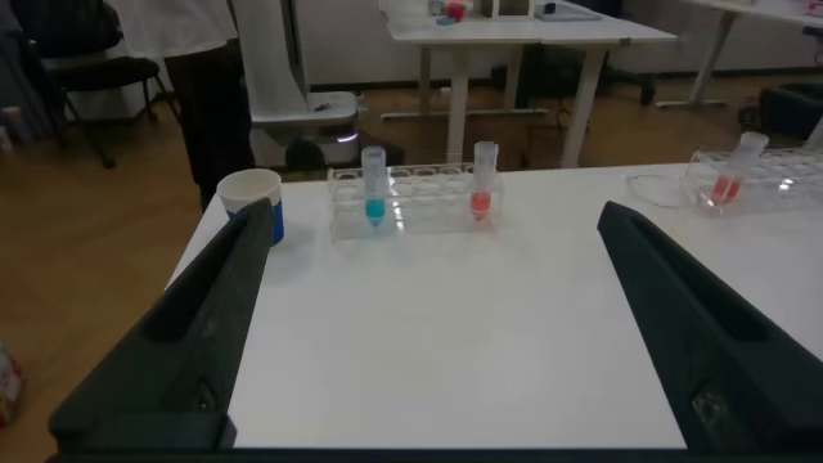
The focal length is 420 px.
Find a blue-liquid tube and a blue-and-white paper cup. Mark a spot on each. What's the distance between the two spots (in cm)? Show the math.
Blue-liquid tube: at (373, 156), depth ≈ 52.3 cm
Blue-and-white paper cup: at (250, 185), depth ≈ 53.3 cm
Offset in the image plane ≈ 16.4 cm
Depth offset = 53.3 - 52.3 = 1.0 cm
Straight-line distance = √(offset in the image plane² + depth offset²) = √(16.4² + 1.0²) = 16.4 cm
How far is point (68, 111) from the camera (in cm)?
268.2
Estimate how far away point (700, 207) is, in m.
0.64
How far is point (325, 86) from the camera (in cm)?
343.3
